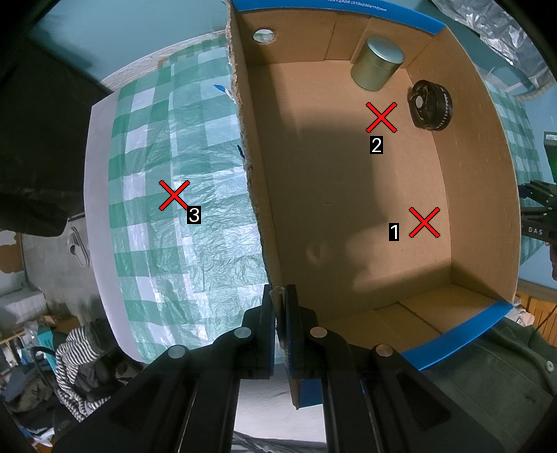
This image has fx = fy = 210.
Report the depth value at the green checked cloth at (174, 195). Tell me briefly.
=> Depth: 202 millimeters.
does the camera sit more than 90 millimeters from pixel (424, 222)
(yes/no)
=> yes
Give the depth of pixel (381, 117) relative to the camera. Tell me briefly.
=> Around 194 millimeters.
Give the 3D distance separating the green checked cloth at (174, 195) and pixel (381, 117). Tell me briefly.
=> Around 243 millimeters, point to point.
